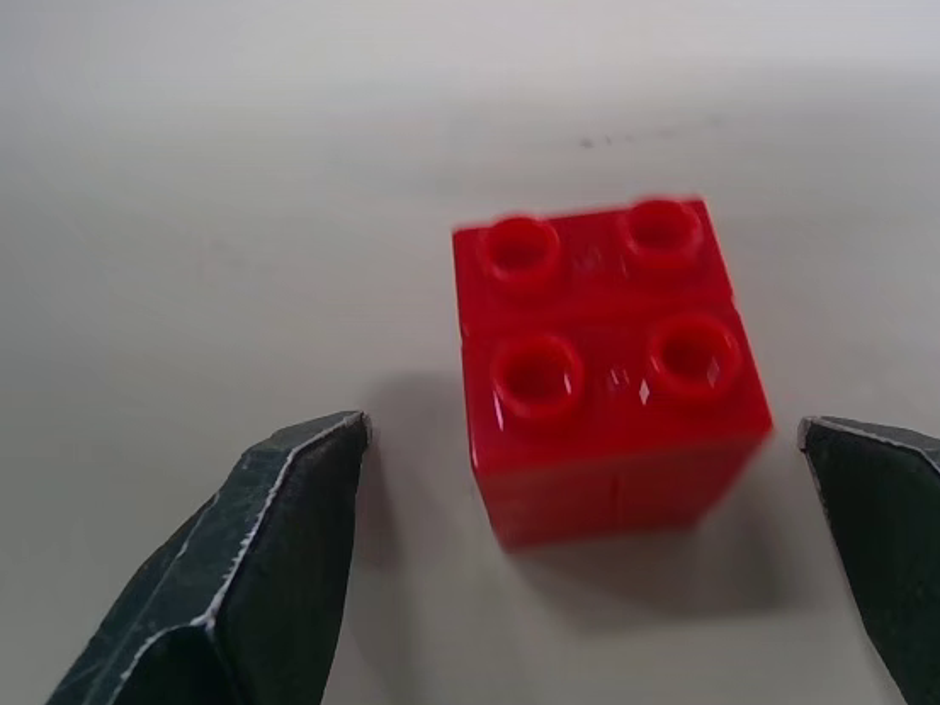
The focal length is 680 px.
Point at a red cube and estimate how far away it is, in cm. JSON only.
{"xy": [617, 405], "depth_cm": 7.8}
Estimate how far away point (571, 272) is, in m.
0.09
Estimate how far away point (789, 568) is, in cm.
9.6
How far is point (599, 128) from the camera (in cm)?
13.6
